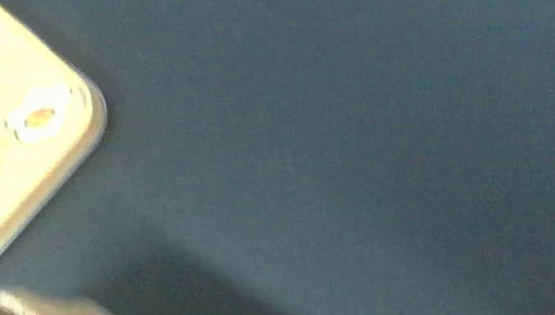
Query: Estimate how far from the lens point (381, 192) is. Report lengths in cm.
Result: 23 centimeters
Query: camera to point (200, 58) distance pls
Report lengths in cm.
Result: 27 centimeters
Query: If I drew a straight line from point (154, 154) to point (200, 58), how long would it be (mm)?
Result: 52 millimeters
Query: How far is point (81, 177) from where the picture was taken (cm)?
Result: 26 centimeters
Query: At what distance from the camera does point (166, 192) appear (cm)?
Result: 25 centimeters
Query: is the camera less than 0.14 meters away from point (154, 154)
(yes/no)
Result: no
